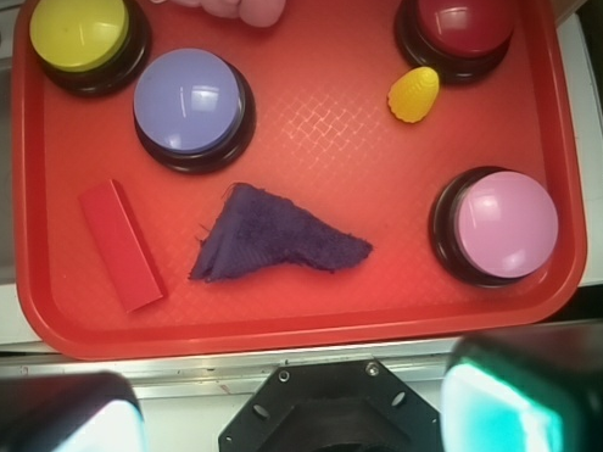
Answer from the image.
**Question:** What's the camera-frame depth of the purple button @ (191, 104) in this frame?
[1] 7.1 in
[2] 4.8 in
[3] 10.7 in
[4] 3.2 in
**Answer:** [3] 10.7 in

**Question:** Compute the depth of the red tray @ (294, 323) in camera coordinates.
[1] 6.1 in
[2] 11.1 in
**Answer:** [2] 11.1 in

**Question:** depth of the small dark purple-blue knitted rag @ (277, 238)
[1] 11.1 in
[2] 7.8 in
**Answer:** [1] 11.1 in

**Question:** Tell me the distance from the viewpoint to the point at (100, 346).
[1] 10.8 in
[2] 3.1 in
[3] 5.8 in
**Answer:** [1] 10.8 in

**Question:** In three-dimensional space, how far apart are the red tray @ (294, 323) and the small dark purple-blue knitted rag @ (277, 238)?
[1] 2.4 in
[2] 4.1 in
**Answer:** [1] 2.4 in

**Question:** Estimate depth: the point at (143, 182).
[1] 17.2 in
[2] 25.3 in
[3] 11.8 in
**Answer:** [3] 11.8 in

